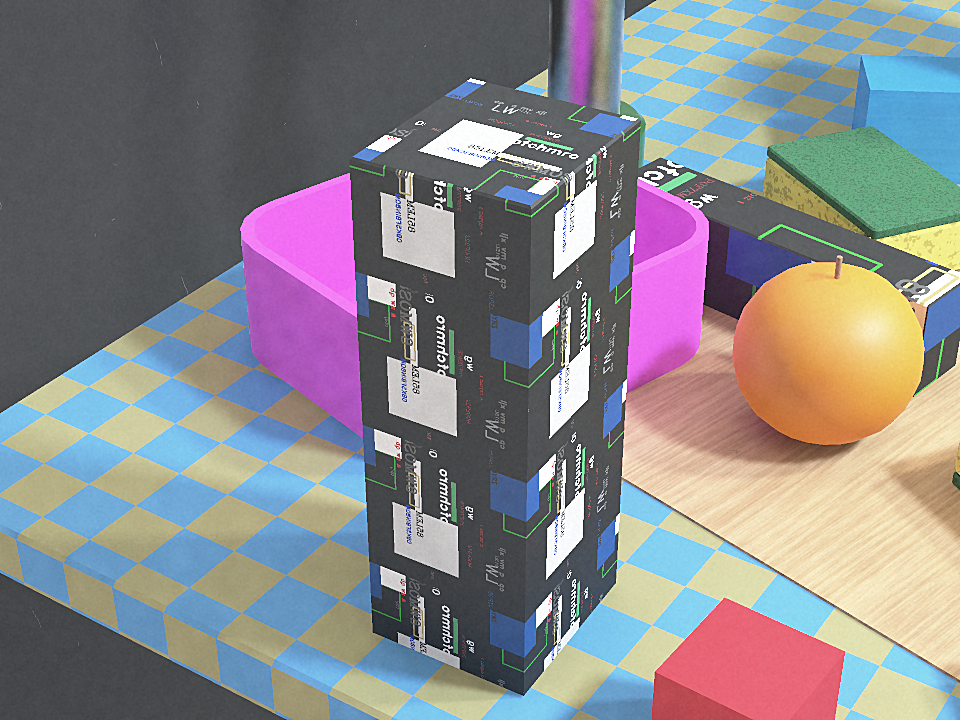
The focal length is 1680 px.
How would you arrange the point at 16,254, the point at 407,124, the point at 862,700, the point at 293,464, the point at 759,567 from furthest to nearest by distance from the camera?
the point at 16,254 > the point at 293,464 > the point at 759,567 > the point at 862,700 > the point at 407,124

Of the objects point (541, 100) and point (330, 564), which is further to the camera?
point (330, 564)

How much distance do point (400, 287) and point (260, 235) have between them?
0.26 meters

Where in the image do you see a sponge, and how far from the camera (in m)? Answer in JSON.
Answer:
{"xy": [869, 191], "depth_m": 0.861}

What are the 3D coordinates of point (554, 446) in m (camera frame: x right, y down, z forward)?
(0.025, 0.029, 0.566)

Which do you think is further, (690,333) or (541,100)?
(690,333)

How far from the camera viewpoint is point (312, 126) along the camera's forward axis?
1.13 metres

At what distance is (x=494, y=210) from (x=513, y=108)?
0.06 meters

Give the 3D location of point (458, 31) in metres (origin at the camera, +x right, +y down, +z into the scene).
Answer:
(-0.016, -0.244, 1.247)

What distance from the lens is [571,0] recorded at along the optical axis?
0.89 metres

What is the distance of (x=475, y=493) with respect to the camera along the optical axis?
570 mm

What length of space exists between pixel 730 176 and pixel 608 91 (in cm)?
9.3

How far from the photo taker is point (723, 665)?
1.820 ft

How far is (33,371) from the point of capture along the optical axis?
974 mm

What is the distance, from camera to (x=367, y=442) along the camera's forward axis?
0.59 meters

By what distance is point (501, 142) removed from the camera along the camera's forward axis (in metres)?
0.54

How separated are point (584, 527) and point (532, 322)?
117mm

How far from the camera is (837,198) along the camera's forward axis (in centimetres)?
85.5
